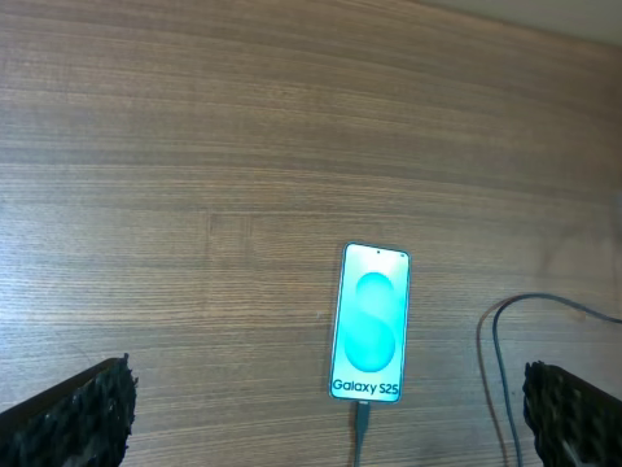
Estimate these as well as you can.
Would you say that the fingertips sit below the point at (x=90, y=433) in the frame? no
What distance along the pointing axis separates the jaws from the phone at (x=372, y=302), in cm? 26.6
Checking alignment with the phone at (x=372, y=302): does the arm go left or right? right
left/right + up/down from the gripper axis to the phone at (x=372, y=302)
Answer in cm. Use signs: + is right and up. [3.4, -16.6]
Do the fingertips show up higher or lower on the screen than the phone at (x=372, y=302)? lower
